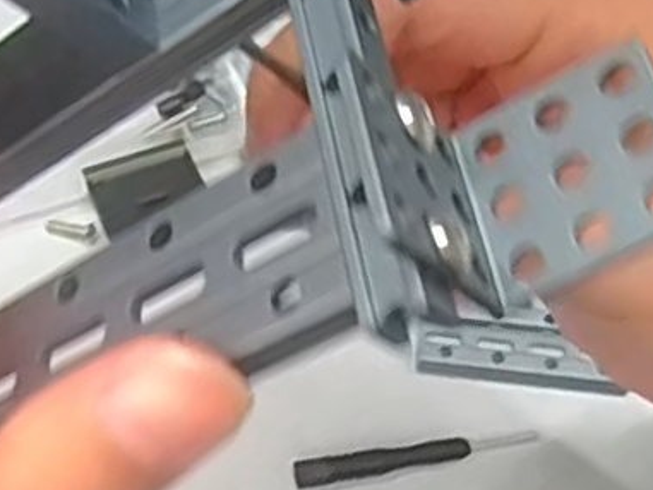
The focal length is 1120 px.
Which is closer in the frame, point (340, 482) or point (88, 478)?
point (88, 478)

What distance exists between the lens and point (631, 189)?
0.121 m

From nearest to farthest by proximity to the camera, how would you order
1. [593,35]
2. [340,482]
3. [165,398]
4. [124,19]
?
[165,398], [124,19], [593,35], [340,482]

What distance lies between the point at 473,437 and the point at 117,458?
8.88 inches

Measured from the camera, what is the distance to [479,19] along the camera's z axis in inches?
7.65

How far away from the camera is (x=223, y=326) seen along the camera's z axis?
12.5cm

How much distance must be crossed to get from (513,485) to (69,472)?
0.741 ft

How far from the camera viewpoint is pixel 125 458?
0.120m

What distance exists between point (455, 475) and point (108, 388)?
0.222 meters

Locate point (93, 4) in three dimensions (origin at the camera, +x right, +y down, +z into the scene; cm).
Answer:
(-3.0, -3.1, 14.0)

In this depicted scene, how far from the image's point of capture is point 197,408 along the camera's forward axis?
118 mm

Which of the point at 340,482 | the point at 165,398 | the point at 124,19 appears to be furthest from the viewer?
the point at 340,482

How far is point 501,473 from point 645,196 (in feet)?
0.722

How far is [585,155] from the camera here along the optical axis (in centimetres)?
12.5

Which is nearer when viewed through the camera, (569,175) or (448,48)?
(569,175)

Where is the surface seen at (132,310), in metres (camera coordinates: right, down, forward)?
(-0.024, 0.008, 0.135)

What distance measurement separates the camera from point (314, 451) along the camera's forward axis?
1.067ft

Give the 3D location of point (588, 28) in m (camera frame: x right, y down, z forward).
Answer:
(0.044, -0.037, 0.195)

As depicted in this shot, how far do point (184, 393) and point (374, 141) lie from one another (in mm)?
33

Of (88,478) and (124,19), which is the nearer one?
(88,478)

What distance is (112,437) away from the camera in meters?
0.119

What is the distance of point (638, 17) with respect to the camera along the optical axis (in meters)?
0.194
